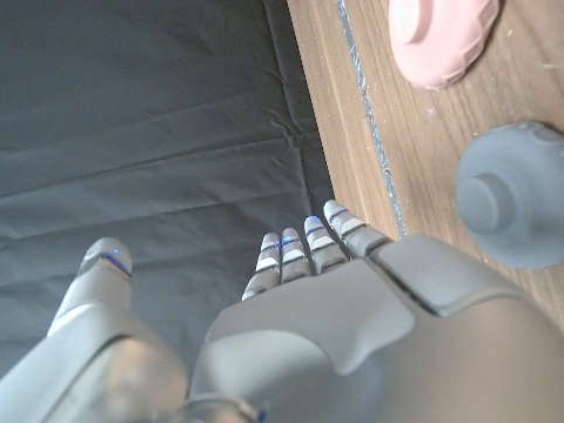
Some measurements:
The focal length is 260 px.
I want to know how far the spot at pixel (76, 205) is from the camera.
About 511 mm from the camera.
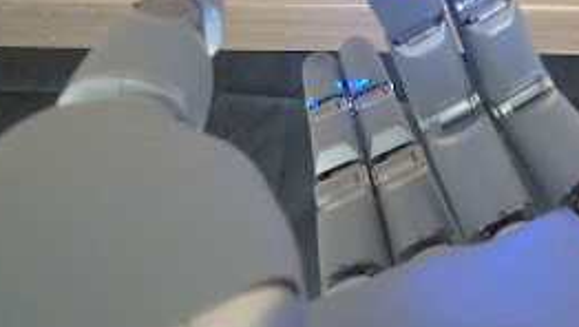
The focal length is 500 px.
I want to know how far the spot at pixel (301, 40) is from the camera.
About 540 mm from the camera.
